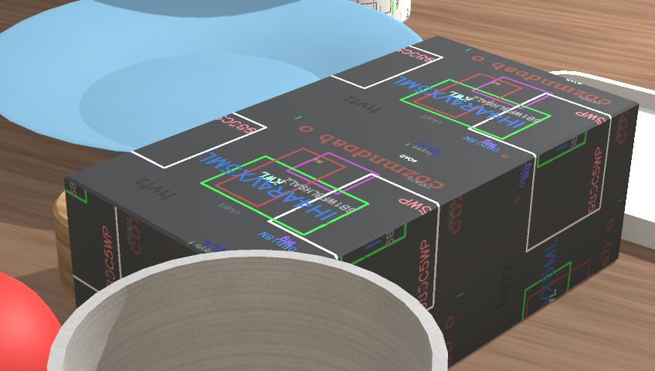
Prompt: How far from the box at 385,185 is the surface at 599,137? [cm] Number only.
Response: 8.4

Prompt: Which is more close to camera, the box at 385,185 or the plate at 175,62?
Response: box

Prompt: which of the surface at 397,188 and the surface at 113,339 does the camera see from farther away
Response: surface at 397,188

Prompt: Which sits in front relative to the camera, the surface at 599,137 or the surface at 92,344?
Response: surface at 92,344

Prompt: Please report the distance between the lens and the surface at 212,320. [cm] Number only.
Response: 28.3

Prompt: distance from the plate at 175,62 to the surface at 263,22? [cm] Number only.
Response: 5.1

